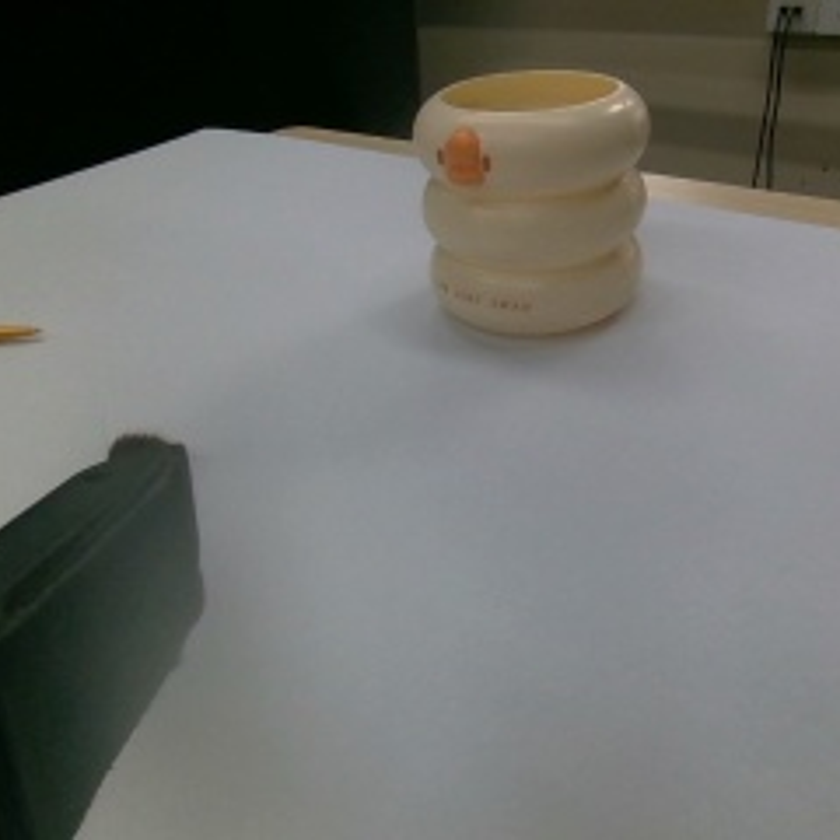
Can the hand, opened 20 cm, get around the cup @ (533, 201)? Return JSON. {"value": true}
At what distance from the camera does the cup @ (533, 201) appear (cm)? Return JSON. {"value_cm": 31.4}
